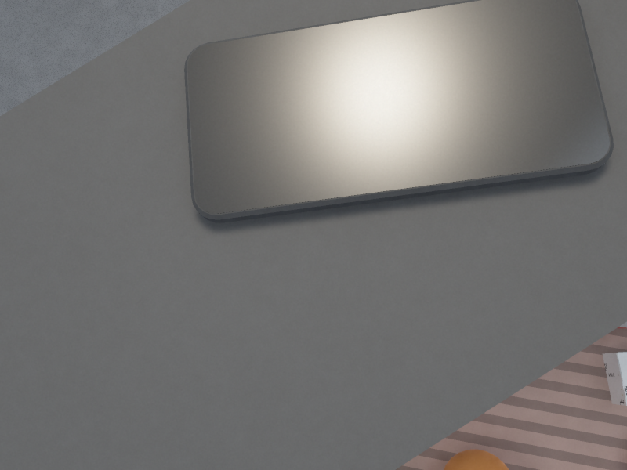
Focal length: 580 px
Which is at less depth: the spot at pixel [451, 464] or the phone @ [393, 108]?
phone @ [393, 108]
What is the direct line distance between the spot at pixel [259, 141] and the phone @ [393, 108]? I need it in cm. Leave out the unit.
5.4
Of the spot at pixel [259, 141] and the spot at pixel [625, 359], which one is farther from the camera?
spot at pixel [625, 359]
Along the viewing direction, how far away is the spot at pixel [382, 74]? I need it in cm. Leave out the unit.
22.9
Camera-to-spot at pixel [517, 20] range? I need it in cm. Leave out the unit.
22.7
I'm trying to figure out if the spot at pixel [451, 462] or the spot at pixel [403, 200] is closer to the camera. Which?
spot at pixel [403, 200]
